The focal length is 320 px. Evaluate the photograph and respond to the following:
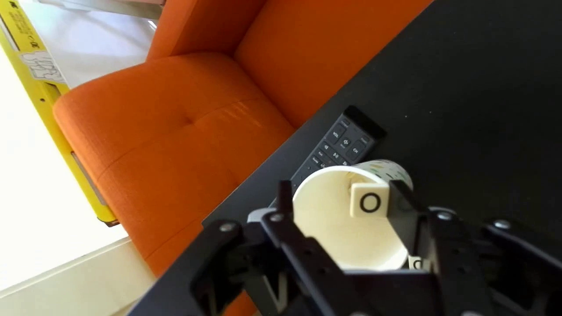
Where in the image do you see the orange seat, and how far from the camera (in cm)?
(189, 123), 71.3 cm

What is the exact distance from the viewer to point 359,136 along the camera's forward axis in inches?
12.15

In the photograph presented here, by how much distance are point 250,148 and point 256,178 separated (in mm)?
333

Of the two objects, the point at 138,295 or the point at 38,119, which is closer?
the point at 138,295

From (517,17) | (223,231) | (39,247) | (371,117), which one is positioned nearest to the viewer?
(223,231)

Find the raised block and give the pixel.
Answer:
(369,200)

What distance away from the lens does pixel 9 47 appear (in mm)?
737

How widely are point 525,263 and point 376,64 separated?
237mm

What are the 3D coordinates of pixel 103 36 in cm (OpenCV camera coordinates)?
(-52.4, -36.1, 93.8)

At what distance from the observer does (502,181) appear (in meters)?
0.272

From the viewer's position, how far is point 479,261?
92mm

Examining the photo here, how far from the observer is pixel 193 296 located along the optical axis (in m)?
0.084

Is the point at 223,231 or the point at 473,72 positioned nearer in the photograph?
the point at 223,231

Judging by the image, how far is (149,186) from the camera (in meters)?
0.628

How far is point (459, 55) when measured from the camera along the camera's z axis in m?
0.272

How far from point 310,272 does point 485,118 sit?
254 millimetres

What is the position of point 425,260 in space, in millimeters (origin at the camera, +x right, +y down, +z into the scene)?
(50, 35, 113)

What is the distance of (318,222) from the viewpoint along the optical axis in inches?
10.25

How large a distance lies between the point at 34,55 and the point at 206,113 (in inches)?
16.90
